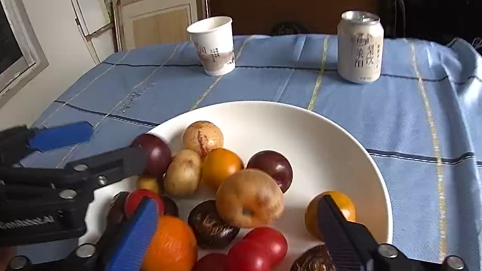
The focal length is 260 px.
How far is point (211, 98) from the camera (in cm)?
37.2
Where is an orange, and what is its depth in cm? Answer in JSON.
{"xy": [169, 249], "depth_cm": 14.7}
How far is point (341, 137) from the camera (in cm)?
21.9
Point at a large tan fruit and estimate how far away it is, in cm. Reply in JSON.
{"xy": [249, 198], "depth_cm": 16.8}
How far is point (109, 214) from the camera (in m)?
0.192
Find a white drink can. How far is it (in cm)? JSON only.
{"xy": [360, 47], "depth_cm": 29.4}
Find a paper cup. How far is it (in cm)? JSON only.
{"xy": [212, 45], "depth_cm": 38.2}
